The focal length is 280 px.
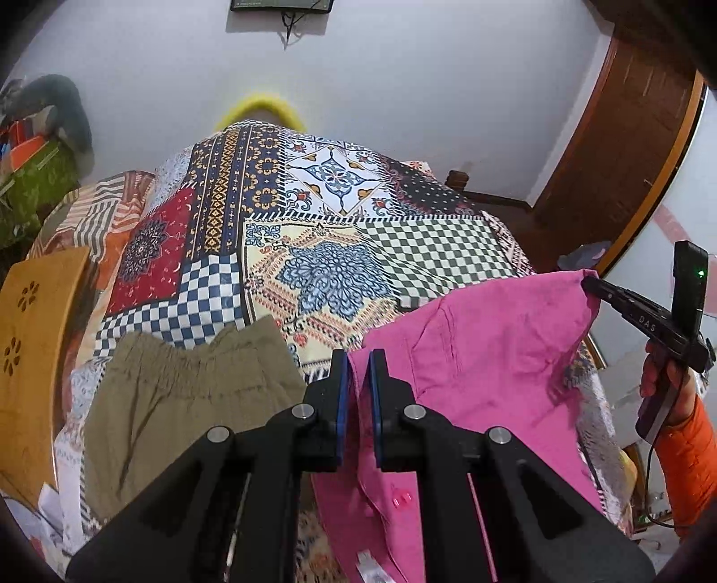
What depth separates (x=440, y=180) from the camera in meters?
1.617

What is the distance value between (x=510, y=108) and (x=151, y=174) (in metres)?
1.831

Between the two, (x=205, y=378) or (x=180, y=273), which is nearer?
(x=205, y=378)

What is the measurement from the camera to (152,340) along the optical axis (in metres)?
0.214

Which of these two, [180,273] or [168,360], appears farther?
[180,273]

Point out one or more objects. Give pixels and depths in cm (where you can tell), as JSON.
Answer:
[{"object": "pink pants", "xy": [484, 359]}, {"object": "khaki pants", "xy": [179, 395], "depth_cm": 20.8}, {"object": "bed", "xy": [341, 251], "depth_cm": 34.9}]

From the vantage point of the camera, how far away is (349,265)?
32.8 centimetres

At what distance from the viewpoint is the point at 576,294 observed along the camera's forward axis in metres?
0.213

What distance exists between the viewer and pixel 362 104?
1.097m

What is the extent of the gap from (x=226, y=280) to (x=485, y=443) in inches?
12.25

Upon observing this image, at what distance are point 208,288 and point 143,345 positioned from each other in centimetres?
10.8

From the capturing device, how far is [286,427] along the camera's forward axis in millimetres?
70

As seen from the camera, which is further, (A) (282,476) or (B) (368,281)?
(B) (368,281)

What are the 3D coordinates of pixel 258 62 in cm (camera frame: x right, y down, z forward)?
(-41.7, -93.5, 78.9)

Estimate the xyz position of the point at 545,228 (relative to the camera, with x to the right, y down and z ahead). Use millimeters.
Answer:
(1477, -483, 1799)

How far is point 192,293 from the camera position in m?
0.285

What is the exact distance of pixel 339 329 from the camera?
0.282 m

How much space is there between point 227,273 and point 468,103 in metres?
1.542
